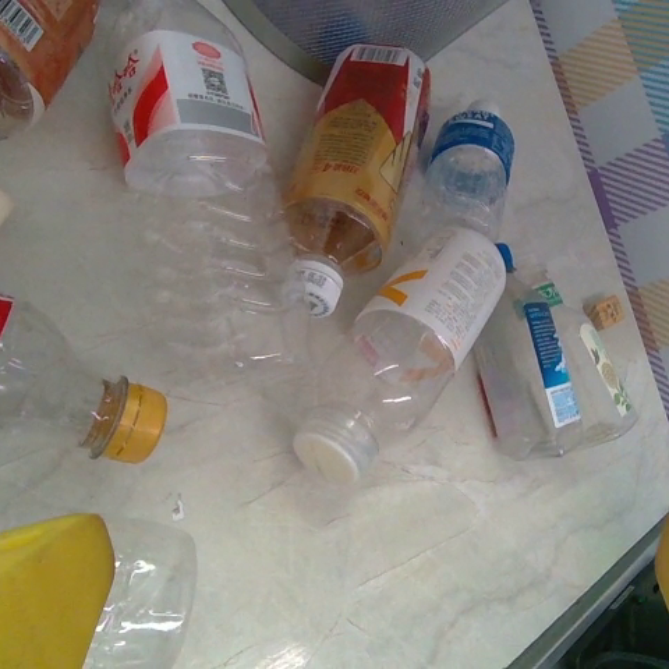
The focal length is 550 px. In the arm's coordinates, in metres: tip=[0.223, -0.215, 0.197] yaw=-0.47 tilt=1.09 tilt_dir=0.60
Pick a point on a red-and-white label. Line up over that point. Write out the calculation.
Red-and-white label: pixel (174, 80)
Where the gripper would land: (73, 568)
Offset right in the image ≈ -0.020 m (measured parallel to the ground, though from here the point appears right of the landing spot)
Offset up in the image ≈ 0.193 m
Image right, in the arm's axes = (cos(yaw), sin(yaw)) = (cos(-0.47), sin(-0.47)) = (0.892, -0.453)
Image up, in the arm's axes = (-sin(yaw), cos(yaw)) = (0.453, 0.892)
Move = offset right × image right + offset up × image up = -0.020 × (0.892, -0.453) + 0.193 × (0.453, 0.892) = (0.070, 0.181) m
Goal = tip + move = (0.223, -0.215) + (0.070, 0.181) = (0.293, -0.034) m
Length of the move = √(0.070² + 0.181²) = 0.194 m
Already lined up (within 0.02 m)? 0.194 ≥ 0.02, so no
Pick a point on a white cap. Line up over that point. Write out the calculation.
White cap: pixel (321, 279)
Where the gripper would land: (73, 568)
Offset right in the image ≈ 0.076 m
Offset up in the image ≈ 0.138 m
Image right, in the arm's axes = (cos(yaw), sin(yaw)) = (cos(-0.47), sin(-0.47)) = (0.892, -0.453)
Image up, in the arm's axes = (-sin(yaw), cos(yaw)) = (0.453, 0.892)
Move = offset right × image right + offset up × image up = 0.076 × (0.892, -0.453) + 0.138 × (0.453, 0.892) = (0.130, 0.089) m
Goal = tip + move = (0.223, -0.215) + (0.130, 0.089) = (0.353, -0.126) m
Length of the move = √(0.130² + 0.089²) = 0.158 m
Already lined up (within 0.02 m)? 0.158 ≥ 0.02, so no
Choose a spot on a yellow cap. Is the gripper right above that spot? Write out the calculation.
Yellow cap: pixel (134, 438)
Where the gripper would land: (73, 568)
Offset right in the image ≈ 0.000 m
Offset up in the image ≈ 0.044 m
Image right, in the arm's axes = (cos(yaw), sin(yaw)) = (cos(-0.47), sin(-0.47)) = (0.892, -0.453)
Image up, in the arm's axes = (-sin(yaw), cos(yaw)) = (0.453, 0.892)
Move = offset right × image right + offset up × image up = 0.000 × (0.892, -0.453) + 0.044 × (0.453, 0.892) = (0.020, 0.039) m
Goal = tip + move = (0.223, -0.215) + (0.020, 0.039) = (0.243, -0.176) m
Length of the move = √(0.020² + 0.039²) = 0.044 m
Lined up (within 0.02 m)? 0.044 ≥ 0.02, so no
